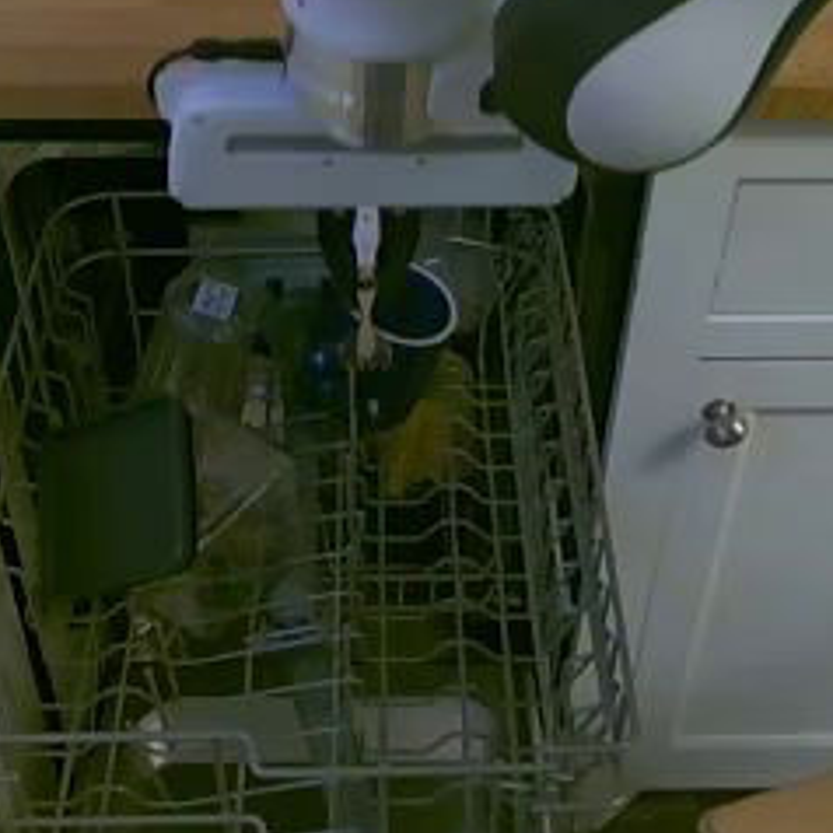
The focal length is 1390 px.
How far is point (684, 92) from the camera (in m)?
0.484
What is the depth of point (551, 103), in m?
0.494
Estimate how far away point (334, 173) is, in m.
0.672
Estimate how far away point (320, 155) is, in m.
0.663
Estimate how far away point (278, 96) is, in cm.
63.6
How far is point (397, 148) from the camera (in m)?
0.664
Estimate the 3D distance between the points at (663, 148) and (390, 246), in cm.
24.5
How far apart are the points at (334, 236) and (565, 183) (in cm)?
12.4
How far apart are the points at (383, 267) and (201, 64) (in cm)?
16.5
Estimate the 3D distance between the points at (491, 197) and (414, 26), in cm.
13.9
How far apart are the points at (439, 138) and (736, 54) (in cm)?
20.1
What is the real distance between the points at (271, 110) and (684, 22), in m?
0.226
